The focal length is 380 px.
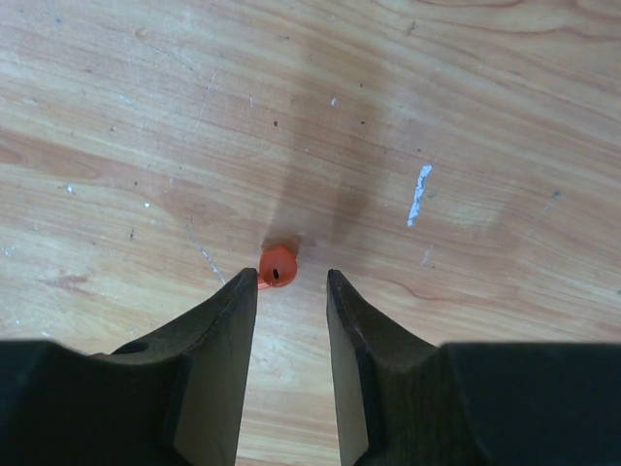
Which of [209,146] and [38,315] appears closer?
[209,146]

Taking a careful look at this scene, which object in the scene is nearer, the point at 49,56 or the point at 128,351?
the point at 128,351

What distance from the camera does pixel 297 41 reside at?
0.371ft

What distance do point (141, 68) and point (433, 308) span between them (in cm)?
15.2

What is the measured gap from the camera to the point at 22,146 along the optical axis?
0.134 metres

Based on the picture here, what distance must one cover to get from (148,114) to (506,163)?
4.93 inches

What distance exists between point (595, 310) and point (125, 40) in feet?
0.719

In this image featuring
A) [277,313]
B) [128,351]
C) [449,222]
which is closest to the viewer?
[128,351]

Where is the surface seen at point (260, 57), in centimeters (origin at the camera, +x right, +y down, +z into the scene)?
(-1.5, -5.3, 11.6)

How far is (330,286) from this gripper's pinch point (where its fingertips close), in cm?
2.7

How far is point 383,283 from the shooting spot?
6.57 inches

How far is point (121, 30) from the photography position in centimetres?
11.3

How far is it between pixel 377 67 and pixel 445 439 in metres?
0.108

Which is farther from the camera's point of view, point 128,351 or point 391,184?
point 391,184

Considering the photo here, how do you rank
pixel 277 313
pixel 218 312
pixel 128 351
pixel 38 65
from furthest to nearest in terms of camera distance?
1. pixel 277 313
2. pixel 38 65
3. pixel 218 312
4. pixel 128 351

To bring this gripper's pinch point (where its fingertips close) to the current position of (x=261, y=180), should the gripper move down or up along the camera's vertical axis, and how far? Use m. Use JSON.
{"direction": "up", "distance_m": 0.038}

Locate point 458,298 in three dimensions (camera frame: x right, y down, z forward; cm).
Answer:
(6.8, 3.1, 17.1)

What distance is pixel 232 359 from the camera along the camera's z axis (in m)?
0.100

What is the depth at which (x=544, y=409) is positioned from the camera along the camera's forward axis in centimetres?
3.1

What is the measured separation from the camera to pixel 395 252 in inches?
6.18

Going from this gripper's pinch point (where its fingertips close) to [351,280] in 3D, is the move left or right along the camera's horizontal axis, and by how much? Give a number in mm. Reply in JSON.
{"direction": "right", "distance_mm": 26}

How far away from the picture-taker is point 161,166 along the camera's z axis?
138mm

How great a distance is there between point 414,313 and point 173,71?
5.56 inches

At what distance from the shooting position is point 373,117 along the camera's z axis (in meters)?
0.126

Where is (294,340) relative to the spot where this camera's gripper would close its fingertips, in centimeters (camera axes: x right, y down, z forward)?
(0.0, 3.6, 4.1)

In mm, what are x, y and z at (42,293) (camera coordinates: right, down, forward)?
(-125, 30, 176)

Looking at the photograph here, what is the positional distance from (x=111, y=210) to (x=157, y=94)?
0.053 metres
